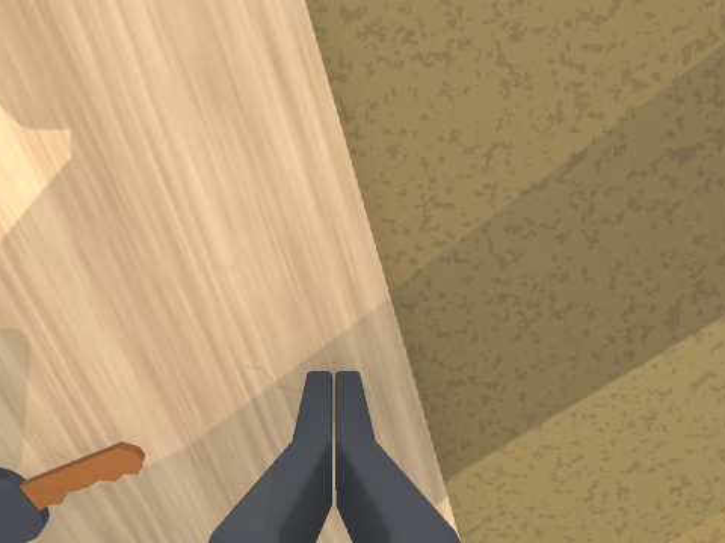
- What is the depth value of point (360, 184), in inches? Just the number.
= 4.5
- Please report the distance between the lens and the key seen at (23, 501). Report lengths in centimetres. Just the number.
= 13.5
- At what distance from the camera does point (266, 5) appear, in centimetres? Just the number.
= 9.9
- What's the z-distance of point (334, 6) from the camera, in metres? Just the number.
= 0.102
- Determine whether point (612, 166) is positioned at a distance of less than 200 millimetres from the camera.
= yes
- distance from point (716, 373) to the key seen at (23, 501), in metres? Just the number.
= 0.165
